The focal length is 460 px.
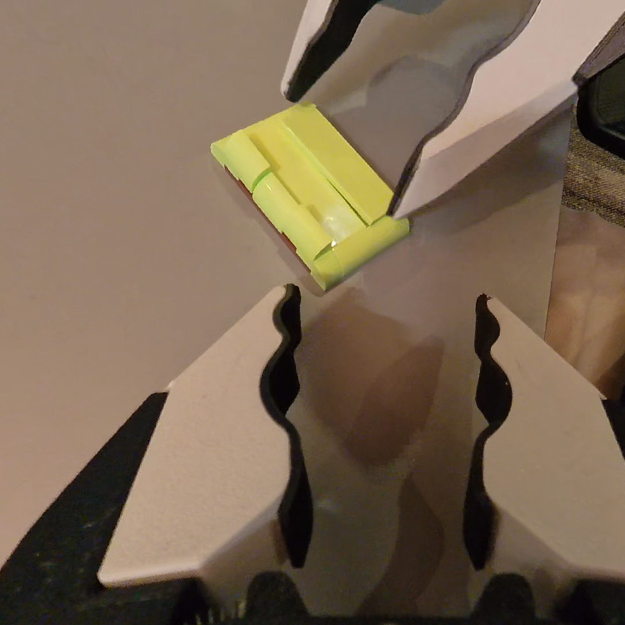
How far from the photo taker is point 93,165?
0.170 meters

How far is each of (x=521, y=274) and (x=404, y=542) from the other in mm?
109

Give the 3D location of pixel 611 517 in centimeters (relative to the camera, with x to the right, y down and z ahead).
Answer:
(4.5, 3.1, 5.9)

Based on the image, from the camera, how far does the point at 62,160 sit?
0.558 ft

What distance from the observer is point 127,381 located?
14.7cm

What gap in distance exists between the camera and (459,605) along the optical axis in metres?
0.129

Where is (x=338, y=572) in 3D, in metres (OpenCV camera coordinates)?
(0.009, 0.078, 0.131)

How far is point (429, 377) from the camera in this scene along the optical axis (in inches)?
6.05

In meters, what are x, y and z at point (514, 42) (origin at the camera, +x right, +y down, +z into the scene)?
(0.055, -0.070, 0.117)

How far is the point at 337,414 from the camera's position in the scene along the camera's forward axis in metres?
0.147

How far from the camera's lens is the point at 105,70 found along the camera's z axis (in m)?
0.184

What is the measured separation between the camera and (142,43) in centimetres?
19.0

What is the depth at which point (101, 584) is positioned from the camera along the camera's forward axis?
6.5 centimetres
